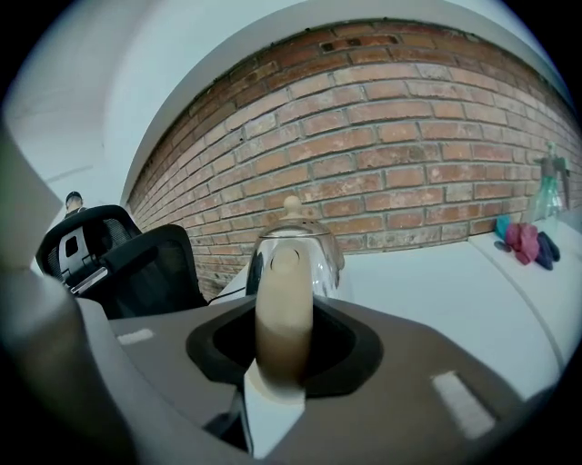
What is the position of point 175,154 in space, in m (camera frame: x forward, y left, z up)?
(0.516, 0.572, 0.354)

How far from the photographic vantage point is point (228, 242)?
1.939 ft

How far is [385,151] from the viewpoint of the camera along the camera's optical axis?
0.946 feet

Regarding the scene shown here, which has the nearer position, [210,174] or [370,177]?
[370,177]

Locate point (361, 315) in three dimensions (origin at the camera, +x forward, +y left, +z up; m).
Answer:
(0.066, -0.041, -0.052)

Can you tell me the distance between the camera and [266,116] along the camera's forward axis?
1.130ft

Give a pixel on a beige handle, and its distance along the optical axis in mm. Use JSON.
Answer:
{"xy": [283, 318], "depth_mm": 77}

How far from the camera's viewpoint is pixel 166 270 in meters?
0.277

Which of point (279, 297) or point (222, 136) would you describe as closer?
point (279, 297)

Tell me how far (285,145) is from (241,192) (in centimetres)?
22.4

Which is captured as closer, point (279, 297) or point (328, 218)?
point (279, 297)

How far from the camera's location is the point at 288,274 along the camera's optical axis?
0.094m

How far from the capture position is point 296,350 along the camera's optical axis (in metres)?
0.071

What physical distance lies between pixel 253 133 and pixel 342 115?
267 millimetres

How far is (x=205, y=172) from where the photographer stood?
19.29 inches

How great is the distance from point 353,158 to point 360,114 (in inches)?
4.68

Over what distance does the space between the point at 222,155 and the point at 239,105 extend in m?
0.184

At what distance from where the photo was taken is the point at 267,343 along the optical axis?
72mm
